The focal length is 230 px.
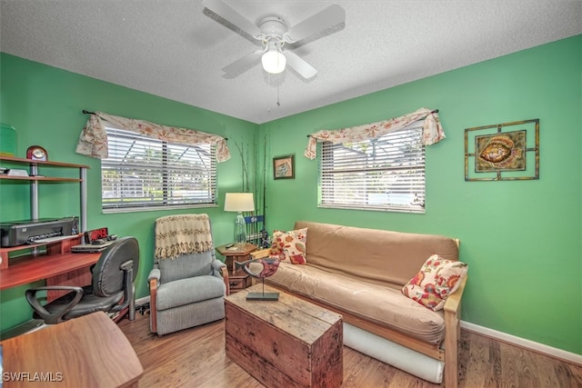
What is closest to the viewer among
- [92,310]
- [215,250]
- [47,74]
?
[92,310]

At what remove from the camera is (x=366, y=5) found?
1484 mm

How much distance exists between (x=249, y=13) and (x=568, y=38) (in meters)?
2.41

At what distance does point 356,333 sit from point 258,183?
8.82ft

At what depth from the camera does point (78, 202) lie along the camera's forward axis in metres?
2.32

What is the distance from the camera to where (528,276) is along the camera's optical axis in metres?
1.95

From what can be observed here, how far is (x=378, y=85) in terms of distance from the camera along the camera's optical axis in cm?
261

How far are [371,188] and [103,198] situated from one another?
118 inches

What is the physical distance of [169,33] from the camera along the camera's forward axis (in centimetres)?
173

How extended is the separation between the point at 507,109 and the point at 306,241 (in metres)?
2.34

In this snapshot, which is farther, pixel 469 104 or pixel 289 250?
pixel 289 250

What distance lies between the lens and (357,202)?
9.68ft

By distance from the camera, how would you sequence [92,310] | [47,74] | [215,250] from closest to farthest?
[92,310]
[47,74]
[215,250]

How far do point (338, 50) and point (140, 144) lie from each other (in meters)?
2.41

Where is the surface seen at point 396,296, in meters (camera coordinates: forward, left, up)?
(1.93, -0.87, -0.85)

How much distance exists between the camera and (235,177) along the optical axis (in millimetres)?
3697

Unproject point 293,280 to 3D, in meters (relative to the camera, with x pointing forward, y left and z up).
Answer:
(2.40, -0.02, -0.89)

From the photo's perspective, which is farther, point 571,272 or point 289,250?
point 289,250

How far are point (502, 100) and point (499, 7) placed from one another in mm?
819

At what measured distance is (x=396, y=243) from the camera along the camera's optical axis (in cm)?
234

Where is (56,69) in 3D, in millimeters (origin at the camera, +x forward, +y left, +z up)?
(2188, 2196, 1168)

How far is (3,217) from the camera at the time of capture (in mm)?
1924

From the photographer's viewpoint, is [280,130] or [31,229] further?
[280,130]
